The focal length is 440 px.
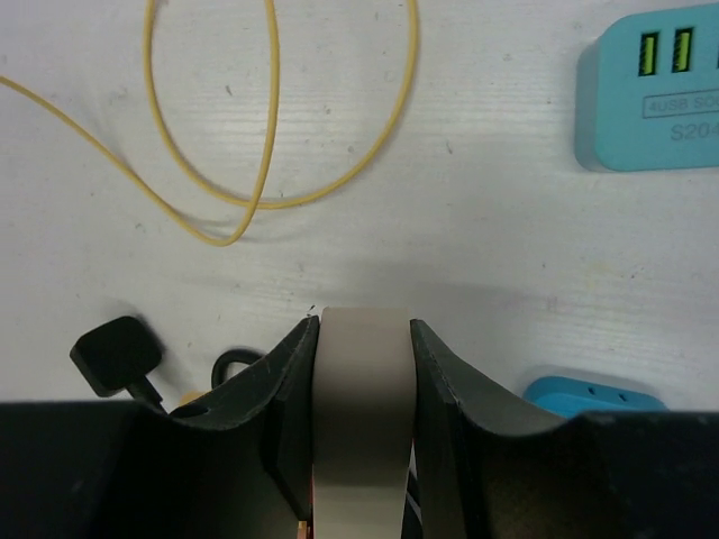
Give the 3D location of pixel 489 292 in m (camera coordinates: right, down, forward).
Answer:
(0.055, 0.007, 0.200)

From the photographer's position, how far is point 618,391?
0.623 ft

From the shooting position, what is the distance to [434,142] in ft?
0.624

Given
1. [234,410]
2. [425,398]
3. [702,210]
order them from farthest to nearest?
[702,210], [425,398], [234,410]

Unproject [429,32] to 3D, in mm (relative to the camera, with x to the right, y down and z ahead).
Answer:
(25, -101, 180)

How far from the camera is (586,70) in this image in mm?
158

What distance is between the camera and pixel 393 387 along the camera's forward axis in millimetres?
115

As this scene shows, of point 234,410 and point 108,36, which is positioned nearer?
point 234,410

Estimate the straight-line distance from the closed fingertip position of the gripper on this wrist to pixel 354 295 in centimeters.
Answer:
6.8

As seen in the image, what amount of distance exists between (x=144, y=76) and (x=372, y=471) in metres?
0.210

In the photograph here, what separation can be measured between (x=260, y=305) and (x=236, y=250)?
31 mm

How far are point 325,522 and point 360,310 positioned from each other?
6.9 cm

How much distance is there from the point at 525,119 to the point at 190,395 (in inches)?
8.93

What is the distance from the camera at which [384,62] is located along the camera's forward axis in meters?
0.187

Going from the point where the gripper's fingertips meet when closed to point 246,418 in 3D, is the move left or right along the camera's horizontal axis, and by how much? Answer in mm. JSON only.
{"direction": "left", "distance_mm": 17}

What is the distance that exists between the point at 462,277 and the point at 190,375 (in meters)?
0.164

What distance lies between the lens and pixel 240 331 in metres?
0.237

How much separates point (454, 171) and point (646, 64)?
76mm

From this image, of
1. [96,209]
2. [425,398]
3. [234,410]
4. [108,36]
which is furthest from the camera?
[96,209]

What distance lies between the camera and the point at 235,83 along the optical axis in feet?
0.672

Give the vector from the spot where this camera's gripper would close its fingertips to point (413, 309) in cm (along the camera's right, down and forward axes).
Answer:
(2.3, -0.2, 6.1)

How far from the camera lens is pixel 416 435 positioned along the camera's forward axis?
0.126 m

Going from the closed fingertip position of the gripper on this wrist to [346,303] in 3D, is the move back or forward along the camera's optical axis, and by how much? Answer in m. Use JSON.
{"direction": "forward", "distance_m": 0.069}

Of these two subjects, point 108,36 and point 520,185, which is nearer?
point 520,185

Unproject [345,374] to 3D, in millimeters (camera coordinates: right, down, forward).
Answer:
(-6, 26, 116)

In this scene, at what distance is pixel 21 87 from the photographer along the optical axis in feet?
0.764

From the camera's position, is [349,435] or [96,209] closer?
[349,435]
